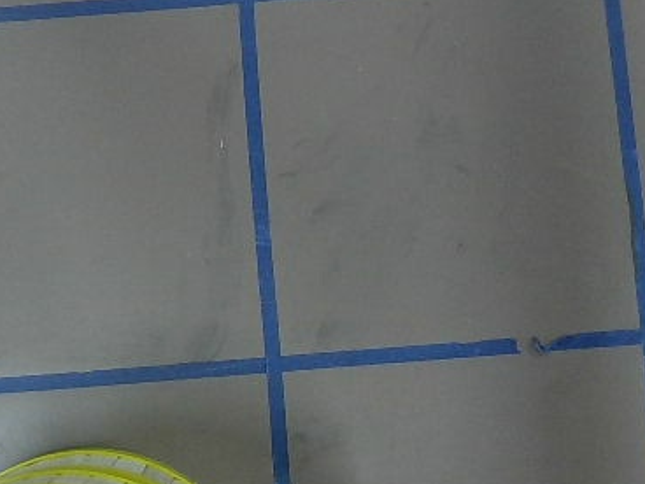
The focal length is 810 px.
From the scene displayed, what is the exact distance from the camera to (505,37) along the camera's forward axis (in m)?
0.539

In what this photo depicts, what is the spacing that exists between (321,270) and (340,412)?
0.298ft

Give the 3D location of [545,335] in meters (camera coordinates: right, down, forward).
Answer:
(0.141, 0.060, 0.527)

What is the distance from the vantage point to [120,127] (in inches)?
20.26

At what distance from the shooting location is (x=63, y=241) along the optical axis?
19.92 inches

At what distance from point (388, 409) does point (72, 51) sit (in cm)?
30.6

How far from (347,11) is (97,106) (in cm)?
17.3

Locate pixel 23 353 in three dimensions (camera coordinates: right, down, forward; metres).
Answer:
(-0.189, 0.071, 0.498)

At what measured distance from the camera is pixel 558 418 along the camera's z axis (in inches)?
20.60

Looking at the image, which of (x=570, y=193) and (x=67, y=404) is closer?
(x=67, y=404)

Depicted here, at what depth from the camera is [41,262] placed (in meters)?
0.504

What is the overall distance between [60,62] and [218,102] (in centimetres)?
10.5

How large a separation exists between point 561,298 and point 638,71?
156mm

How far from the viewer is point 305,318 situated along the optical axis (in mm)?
515

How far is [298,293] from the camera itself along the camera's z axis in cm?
51.6

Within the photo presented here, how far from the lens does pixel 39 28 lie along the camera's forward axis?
20.28 inches

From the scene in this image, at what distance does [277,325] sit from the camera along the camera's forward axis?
20.21 inches

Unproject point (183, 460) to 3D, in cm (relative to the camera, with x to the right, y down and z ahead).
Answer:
(-8.8, 13.8, 50.2)

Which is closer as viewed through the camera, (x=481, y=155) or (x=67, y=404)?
(x=67, y=404)

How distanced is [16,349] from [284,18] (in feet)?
0.897
